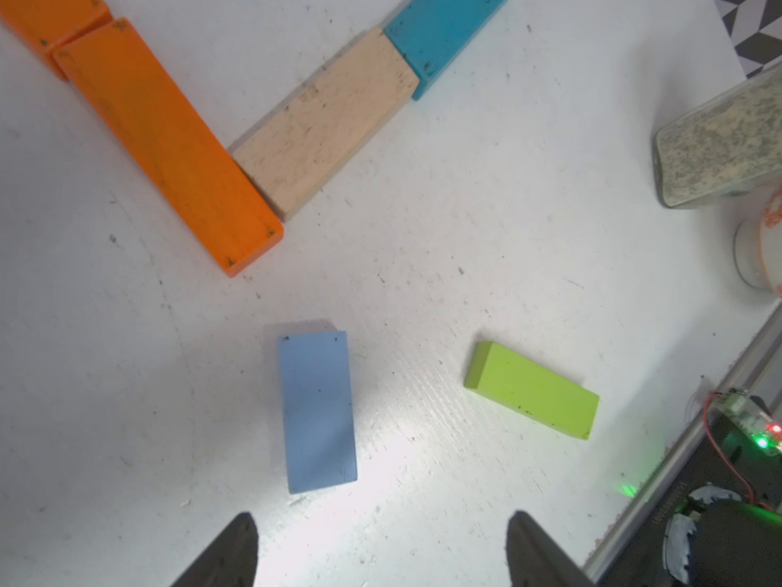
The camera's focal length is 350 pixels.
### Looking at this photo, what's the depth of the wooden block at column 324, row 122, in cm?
15 centimeters

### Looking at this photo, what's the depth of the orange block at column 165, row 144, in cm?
13 centimeters

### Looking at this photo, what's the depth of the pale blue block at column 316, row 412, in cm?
15 centimeters

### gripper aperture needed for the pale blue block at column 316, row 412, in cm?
3 centimeters

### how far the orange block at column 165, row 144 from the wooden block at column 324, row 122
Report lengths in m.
0.06 meters

